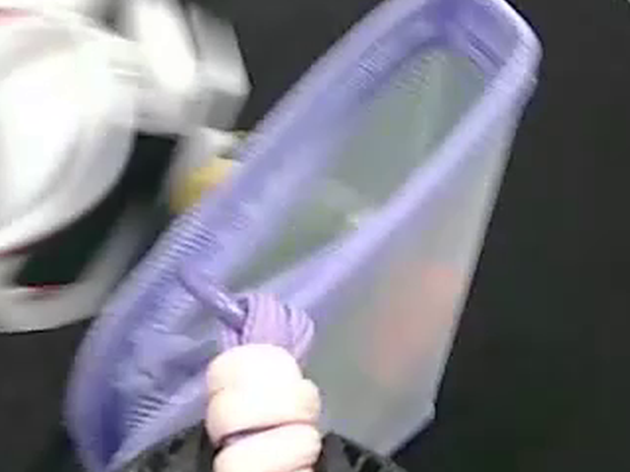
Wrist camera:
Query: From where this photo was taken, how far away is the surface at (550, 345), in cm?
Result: Estimated at 33.6cm.
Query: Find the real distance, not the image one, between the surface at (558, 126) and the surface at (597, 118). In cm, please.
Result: Somewhere around 1.9cm.
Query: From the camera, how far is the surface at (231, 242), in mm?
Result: The depth is 165mm.
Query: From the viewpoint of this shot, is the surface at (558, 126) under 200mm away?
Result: No
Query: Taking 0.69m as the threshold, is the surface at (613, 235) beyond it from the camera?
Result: No
